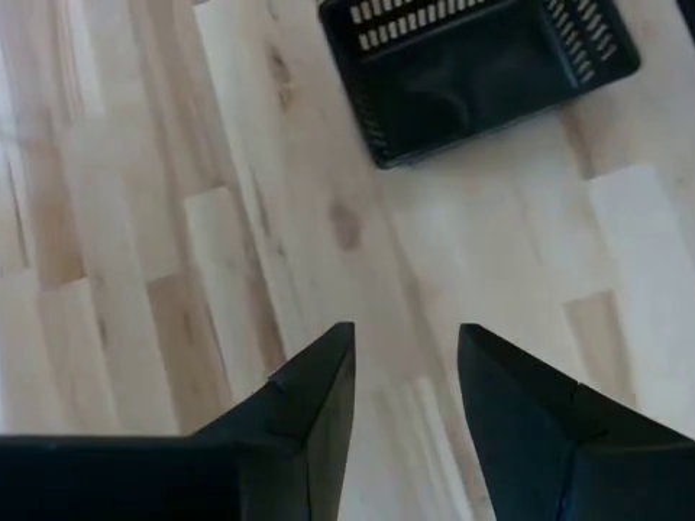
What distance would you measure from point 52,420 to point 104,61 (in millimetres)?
279

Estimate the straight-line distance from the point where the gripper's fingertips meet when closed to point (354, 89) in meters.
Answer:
0.21

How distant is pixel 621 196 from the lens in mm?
296

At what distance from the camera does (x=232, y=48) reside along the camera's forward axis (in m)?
0.36

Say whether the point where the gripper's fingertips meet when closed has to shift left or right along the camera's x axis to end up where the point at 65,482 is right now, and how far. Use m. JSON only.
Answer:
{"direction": "left", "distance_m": 0.037}

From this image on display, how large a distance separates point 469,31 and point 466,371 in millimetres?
304

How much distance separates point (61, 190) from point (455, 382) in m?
0.33

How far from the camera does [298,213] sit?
0.34 meters

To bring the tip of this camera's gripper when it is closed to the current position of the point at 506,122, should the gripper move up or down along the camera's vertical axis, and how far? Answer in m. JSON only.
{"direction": "up", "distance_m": 0.107}

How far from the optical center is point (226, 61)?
0.36 metres

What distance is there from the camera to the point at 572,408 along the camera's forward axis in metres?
0.06

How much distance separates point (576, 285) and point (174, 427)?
11.48 inches

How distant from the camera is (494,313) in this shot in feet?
0.99

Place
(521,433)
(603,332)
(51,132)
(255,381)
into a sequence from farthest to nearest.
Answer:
(51,132) > (255,381) > (603,332) > (521,433)

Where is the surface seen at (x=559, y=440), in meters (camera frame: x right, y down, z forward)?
(0.028, 0.024, 0.060)

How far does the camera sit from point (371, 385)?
312 millimetres

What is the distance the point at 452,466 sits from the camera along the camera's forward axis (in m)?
0.30

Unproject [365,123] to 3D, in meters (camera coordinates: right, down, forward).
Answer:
(0.011, -0.081, 0.278)

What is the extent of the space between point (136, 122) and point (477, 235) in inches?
10.69

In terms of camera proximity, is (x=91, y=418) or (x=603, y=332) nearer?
(x=603, y=332)

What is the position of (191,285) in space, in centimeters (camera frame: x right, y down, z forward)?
(-11.2, 1.8, 34.5)

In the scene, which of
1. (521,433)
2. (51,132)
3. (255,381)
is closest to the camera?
(521,433)

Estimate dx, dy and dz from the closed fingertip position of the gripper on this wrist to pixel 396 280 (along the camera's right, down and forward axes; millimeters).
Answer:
(17, -7, 209)

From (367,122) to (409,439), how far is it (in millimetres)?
204

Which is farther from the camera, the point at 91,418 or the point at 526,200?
the point at 91,418

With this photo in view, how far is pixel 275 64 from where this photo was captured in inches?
13.94
